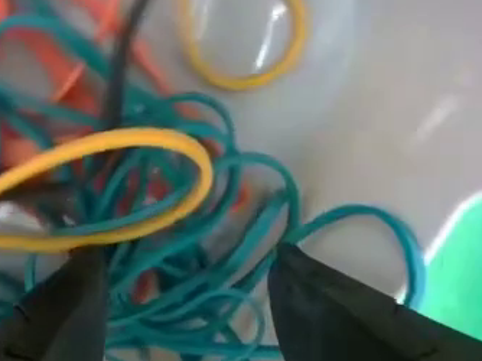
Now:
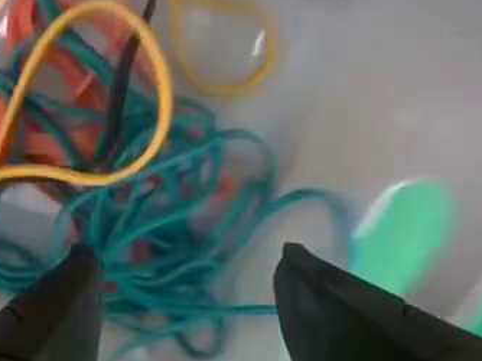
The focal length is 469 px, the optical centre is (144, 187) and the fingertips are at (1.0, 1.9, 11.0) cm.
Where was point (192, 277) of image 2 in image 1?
[209, 309]
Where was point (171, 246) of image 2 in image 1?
[182, 273]
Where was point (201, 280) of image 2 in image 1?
[219, 312]
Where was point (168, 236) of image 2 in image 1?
[178, 262]
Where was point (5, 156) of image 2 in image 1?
out of view
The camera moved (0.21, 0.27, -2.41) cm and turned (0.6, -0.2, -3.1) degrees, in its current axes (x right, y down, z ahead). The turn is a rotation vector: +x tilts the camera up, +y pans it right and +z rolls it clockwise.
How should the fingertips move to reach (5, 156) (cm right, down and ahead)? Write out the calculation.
Match in image 1: out of view, so can't triangulate
Estimated depth ≈ 13.0 cm
Right of the camera = (x - centre x) × depth / focal length = (5 - 144) × 13.0 / 469 = -3.9 cm
Down from the camera = (y - centre y) × depth / focal length = (156 - 187) × 13.0 / 469 = -0.9 cm
From the fingertips = (right, down, depth) - fingertips = (-3.9, -0.9, 13.0) - (1.0, 1.9, 11.0) = (-4.9, -2.8, 2.0) cm
Between the fingers? no
